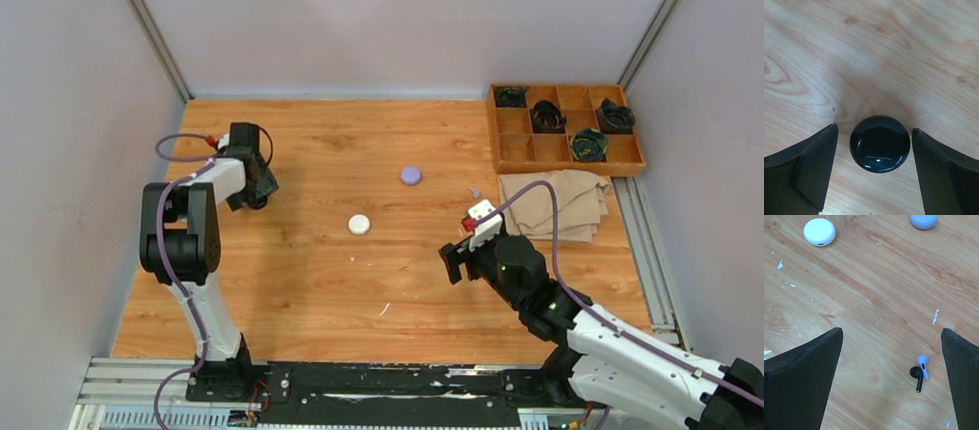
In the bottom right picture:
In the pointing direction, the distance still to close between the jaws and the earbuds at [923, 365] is 28 mm.
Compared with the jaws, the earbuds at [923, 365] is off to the right.
